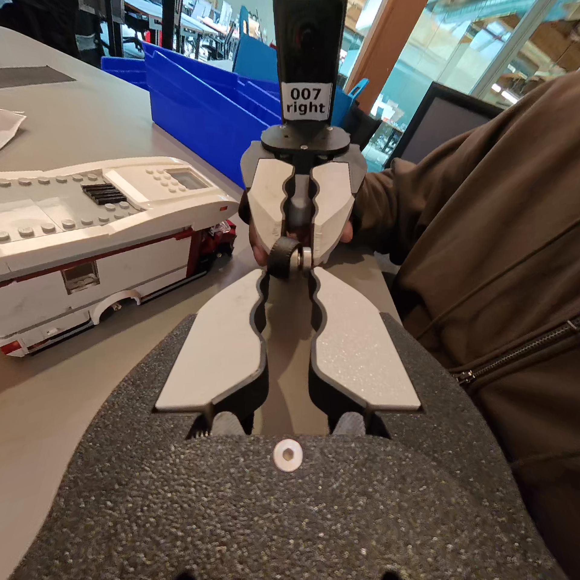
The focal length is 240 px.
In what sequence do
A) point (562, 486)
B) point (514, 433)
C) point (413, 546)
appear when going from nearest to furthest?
1. point (413, 546)
2. point (562, 486)
3. point (514, 433)

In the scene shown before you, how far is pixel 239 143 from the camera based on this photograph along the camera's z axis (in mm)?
354

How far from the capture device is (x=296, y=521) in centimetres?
4.1

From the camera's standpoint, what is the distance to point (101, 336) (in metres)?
0.165

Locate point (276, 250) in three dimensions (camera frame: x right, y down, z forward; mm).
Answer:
(-7, -20, 126)

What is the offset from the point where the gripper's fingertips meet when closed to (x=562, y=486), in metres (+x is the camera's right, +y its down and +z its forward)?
(0.189, 0.146, 0.025)

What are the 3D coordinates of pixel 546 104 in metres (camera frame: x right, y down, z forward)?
(0.267, -0.193, 0.254)

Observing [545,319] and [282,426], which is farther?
[545,319]

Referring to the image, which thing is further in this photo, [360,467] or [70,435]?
[70,435]

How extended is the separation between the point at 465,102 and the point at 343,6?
0.676 m

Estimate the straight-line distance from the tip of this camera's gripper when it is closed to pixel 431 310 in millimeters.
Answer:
234

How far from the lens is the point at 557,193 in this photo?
0.732 feet

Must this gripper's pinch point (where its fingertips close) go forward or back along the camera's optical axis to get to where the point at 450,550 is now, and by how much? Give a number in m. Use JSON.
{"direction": "back", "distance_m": 0.105}

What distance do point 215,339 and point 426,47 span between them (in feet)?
17.975

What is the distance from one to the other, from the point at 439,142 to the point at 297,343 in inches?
29.42

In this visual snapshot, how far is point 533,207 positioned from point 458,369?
175 mm

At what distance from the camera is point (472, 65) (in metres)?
3.317

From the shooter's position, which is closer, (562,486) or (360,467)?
(360,467)

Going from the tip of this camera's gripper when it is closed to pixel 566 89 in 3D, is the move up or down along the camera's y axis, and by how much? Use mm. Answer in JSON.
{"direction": "up", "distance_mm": 198}

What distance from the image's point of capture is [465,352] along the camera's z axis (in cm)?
25.6

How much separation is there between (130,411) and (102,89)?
637 millimetres

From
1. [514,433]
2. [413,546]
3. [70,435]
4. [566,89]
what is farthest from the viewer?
[566,89]

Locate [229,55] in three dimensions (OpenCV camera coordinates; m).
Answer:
(-1.099, -4.284, 4.438)

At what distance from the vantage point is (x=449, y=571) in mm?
37

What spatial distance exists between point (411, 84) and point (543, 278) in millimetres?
5036

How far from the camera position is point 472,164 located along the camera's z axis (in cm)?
30.9

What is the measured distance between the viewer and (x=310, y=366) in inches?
2.91
